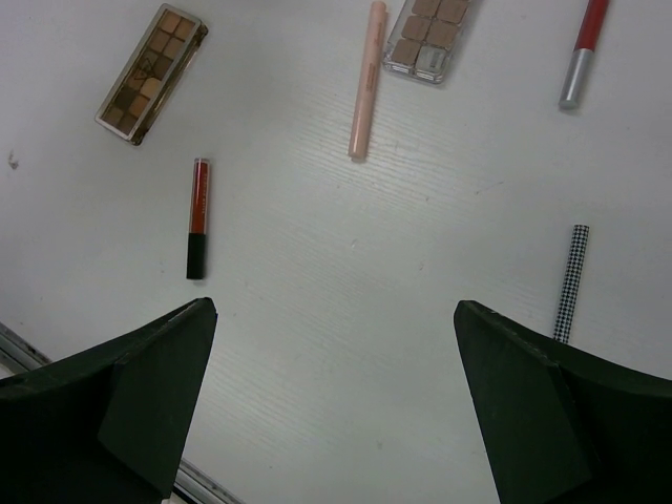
**Question:** From the camera's view, to sweep the brown eyeshadow palette away from the gripper, do you sweep to the left?
A: yes
B: no
**Answer:** A

**Question:** Would turning the camera to the right make the red tube drift toward the edge of the frame?
A: yes
B: no
**Answer:** A

**Question:** Would the red tube have to move rightward in the picture to reach its centre?
A: no
B: yes
**Answer:** B

